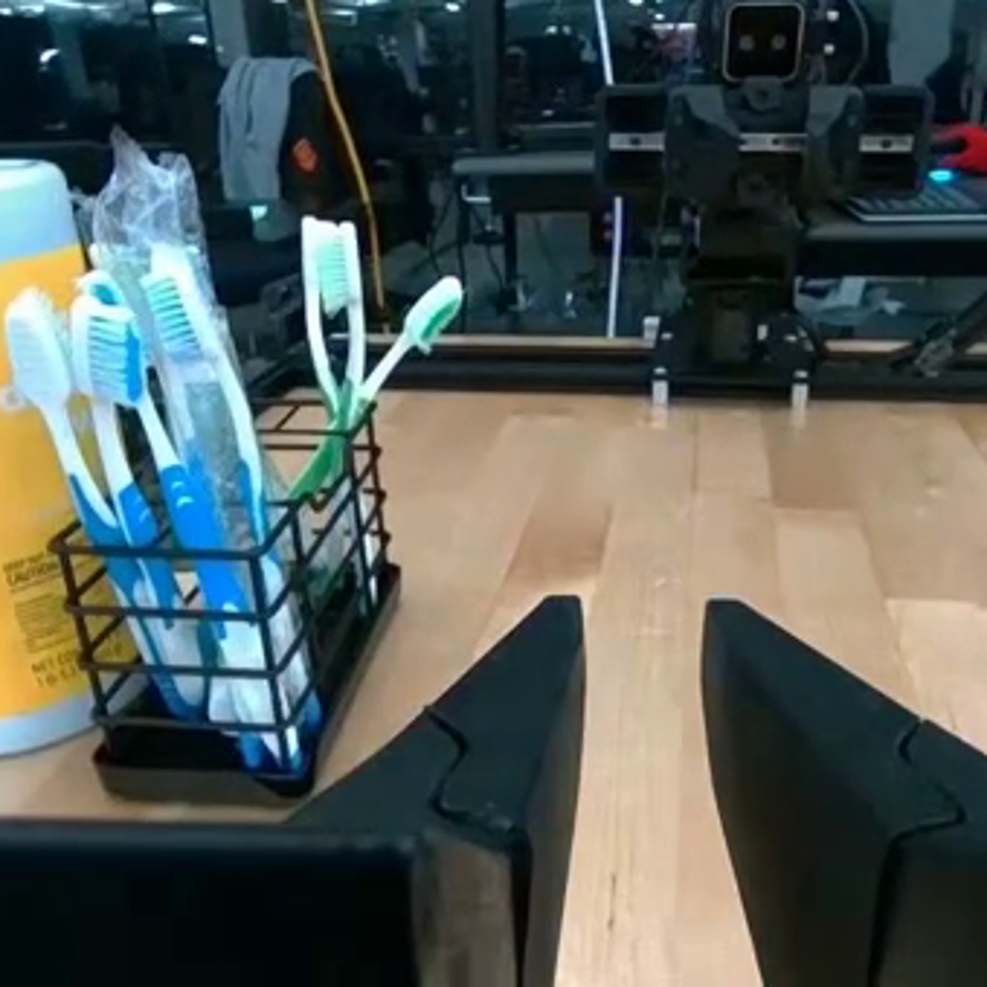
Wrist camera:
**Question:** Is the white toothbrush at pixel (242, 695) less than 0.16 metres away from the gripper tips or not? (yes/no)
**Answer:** no

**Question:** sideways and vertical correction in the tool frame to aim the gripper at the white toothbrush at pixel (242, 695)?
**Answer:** 0.118 metres left, 0.127 metres down

